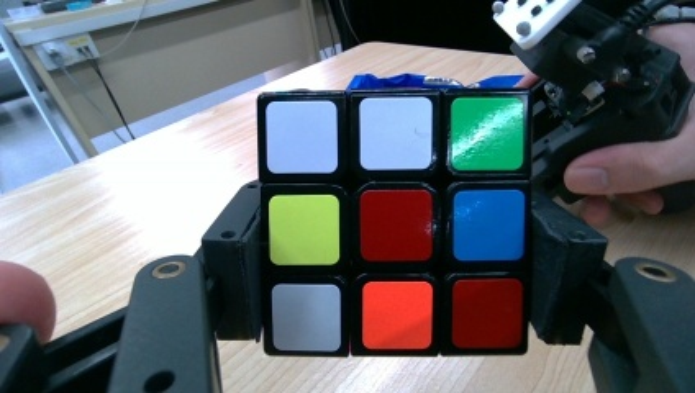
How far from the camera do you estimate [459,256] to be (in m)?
0.080

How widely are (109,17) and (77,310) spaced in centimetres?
139.5

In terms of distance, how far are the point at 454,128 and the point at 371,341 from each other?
0.171ft

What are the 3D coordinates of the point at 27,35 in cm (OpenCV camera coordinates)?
(-101.2, -51.1, 111.9)

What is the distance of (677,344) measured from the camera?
5.0cm

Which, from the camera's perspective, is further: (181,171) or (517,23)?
(181,171)

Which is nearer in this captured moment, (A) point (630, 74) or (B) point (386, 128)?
(B) point (386, 128)

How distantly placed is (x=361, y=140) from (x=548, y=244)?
0.150 ft

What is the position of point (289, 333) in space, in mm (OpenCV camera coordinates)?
(-13, 32, 82)

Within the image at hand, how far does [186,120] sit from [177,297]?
0.471 metres

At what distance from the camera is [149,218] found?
0.303 m

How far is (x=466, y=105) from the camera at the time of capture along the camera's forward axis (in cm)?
7.9

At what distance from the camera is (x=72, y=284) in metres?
0.251

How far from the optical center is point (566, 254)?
6.9 cm

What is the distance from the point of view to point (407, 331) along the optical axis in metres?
0.080

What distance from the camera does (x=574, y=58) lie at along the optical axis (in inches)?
6.55

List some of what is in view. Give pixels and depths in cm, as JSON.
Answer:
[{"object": "puzzle cube", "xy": [394, 223], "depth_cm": 8.0}]
